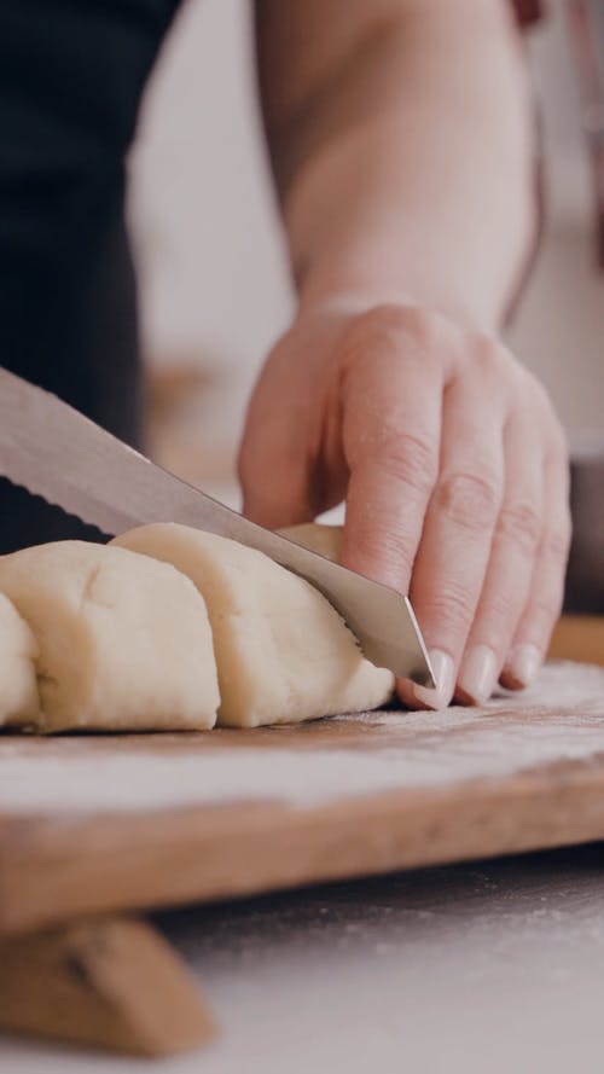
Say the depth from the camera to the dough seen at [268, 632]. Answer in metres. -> 0.482
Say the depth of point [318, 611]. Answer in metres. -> 0.495
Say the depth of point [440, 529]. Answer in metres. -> 0.538
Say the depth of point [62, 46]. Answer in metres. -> 0.676
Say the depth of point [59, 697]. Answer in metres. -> 0.453
